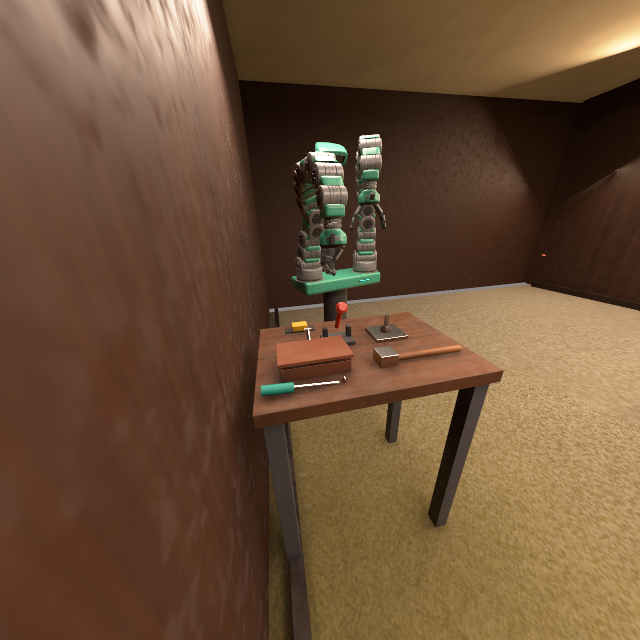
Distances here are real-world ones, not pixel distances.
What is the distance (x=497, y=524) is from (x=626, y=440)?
103.8 centimetres

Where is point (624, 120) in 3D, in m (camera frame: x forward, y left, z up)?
(2.906, -3.941, 2.582)

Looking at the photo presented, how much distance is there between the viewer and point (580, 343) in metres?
2.209

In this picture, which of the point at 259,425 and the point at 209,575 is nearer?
the point at 209,575

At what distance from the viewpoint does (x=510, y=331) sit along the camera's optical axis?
2.500 meters

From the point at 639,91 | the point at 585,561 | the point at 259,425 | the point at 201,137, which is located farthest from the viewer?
the point at 639,91

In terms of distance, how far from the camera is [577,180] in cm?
340.7

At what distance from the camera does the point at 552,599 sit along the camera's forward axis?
2.439 feet

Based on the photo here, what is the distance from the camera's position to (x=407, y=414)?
1481mm

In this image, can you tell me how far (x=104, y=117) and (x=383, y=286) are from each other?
3779 millimetres

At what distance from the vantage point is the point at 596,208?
324.5 cm

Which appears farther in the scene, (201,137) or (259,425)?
(201,137)

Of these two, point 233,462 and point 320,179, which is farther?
point 320,179

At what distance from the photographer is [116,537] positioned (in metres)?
0.179

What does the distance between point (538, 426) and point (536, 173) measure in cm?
426.6

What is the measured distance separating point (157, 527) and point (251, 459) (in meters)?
0.579

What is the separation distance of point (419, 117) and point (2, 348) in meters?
4.167

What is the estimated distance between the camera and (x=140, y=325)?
0.241m

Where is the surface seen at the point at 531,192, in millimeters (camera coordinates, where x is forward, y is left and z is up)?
(3671, -3458, 2084)

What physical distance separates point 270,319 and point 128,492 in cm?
296.0

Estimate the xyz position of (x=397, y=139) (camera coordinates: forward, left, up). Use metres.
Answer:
(2.995, -1.034, 2.407)

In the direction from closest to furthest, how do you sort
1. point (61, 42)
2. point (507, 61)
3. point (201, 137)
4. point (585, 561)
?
point (61, 42), point (201, 137), point (585, 561), point (507, 61)

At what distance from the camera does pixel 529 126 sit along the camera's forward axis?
3.277 m
